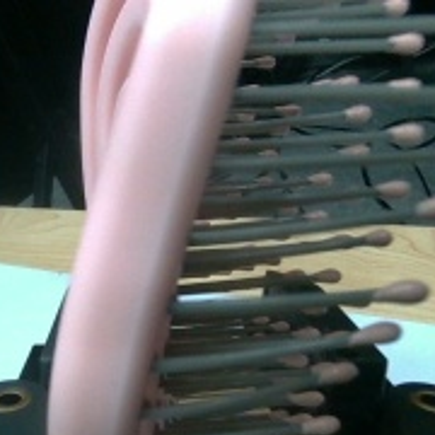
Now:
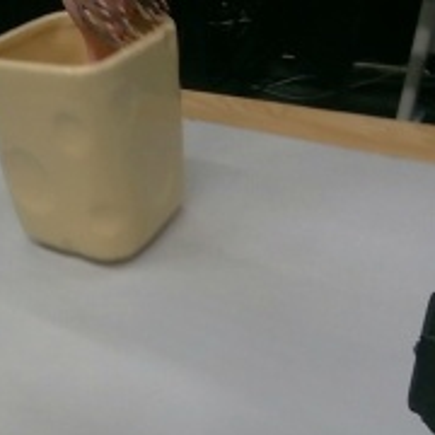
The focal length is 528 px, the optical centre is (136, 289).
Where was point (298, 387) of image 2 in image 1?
out of view
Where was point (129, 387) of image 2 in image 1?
out of view
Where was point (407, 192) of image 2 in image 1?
out of view
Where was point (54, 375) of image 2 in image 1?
out of view
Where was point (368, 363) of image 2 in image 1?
out of view
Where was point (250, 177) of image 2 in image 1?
out of view
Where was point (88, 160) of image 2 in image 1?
out of view
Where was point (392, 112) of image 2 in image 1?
out of view
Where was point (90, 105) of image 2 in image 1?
out of view
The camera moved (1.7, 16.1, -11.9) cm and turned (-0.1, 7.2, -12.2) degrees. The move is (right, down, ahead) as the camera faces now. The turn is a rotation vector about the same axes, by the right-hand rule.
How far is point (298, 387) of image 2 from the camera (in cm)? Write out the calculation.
Match in image 1: out of view, so can't triangulate
Estimated depth ≈ 22.1 cm
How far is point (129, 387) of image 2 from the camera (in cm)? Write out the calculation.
Match in image 1: out of view, so can't triangulate
Estimated depth ≈ 23.1 cm
